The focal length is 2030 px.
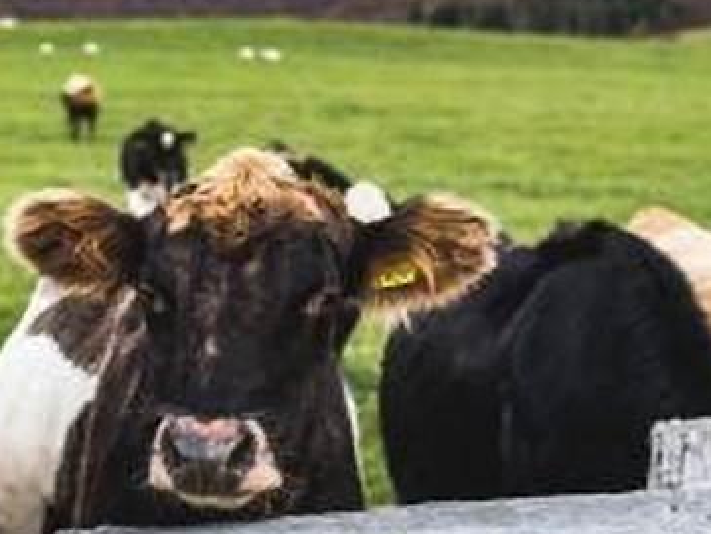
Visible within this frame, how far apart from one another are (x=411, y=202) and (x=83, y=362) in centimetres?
164

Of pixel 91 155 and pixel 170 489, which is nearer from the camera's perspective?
pixel 170 489

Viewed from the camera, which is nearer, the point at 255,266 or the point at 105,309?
the point at 255,266

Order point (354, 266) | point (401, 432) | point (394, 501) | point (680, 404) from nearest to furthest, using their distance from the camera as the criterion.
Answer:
point (354, 266) → point (680, 404) → point (401, 432) → point (394, 501)

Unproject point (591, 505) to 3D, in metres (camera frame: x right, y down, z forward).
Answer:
(0.61, 0.61, 5.23)

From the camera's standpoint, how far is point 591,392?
260 inches

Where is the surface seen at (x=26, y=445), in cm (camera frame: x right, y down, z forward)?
(-114, 62, 707)

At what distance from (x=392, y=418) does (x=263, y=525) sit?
147 inches

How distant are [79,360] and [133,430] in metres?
1.35

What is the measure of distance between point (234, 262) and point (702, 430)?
1335 millimetres

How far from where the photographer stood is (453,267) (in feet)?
18.0

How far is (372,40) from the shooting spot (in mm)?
58631

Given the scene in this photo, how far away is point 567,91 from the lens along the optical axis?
4498 cm

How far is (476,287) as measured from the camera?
791 cm

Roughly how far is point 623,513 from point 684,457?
233 millimetres

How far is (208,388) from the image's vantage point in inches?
185

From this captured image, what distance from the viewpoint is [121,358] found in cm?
591

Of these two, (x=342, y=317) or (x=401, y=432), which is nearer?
(x=342, y=317)

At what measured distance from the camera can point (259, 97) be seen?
39771mm

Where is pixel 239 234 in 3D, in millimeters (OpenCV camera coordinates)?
(-282, -79, 4961)

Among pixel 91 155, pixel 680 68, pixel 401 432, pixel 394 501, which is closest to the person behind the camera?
pixel 401 432

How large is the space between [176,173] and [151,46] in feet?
111

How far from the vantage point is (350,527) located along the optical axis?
5026 millimetres
